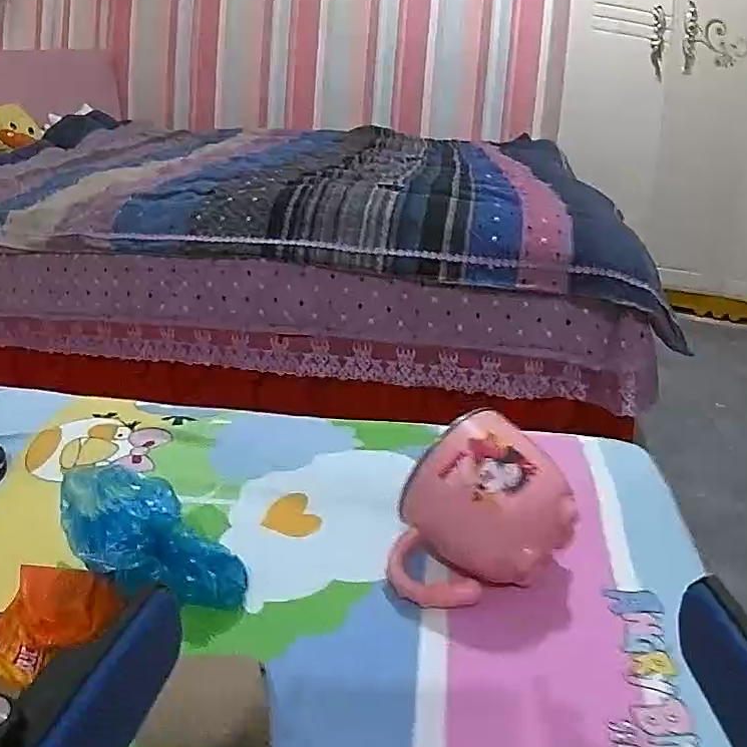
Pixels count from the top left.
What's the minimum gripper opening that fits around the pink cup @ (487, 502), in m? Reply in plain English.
Width-wise, the pink cup @ (487, 502) comes in at 0.101 m.
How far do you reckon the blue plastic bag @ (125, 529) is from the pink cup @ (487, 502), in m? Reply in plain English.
The blue plastic bag @ (125, 529) and the pink cup @ (487, 502) sit about 0.170 m from each other.
